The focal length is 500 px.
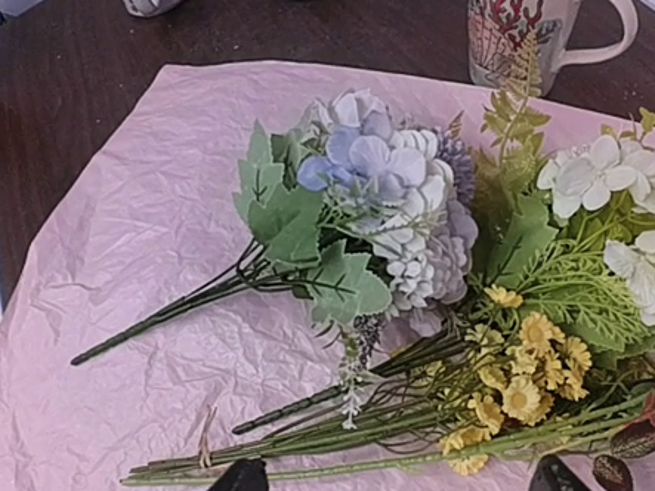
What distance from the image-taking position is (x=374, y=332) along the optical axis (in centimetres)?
25.0

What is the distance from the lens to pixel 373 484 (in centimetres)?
26.0

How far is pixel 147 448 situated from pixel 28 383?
11.1 cm

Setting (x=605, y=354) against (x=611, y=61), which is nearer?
(x=605, y=354)

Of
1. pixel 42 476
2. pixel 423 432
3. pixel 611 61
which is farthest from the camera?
pixel 611 61

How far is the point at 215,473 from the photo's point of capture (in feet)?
0.885

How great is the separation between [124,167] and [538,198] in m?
0.321

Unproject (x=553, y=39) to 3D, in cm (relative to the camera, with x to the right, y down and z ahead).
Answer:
(16.1, -14.9, 31.5)

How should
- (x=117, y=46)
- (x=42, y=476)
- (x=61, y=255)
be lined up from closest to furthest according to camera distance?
(x=42, y=476) < (x=61, y=255) < (x=117, y=46)

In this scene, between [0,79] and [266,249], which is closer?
[266,249]

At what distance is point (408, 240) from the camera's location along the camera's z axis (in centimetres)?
23.0

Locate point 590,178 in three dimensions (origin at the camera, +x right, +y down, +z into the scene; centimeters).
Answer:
(12.6, -3.2, 21.7)

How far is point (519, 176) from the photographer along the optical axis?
28.8 centimetres

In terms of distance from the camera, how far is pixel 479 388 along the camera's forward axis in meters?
0.241

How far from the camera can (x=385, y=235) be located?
23.6 centimetres

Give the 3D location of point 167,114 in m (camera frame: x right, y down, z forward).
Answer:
(-0.145, -0.114, 0.424)

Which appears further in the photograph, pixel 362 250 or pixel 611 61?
pixel 611 61

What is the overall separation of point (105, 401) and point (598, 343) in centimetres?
30.4

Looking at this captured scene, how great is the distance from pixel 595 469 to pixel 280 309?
21.0cm

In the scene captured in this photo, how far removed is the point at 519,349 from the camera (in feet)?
0.742

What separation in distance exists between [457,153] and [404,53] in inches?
7.67

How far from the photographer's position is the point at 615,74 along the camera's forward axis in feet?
1.252

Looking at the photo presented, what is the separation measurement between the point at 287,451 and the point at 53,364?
185 millimetres
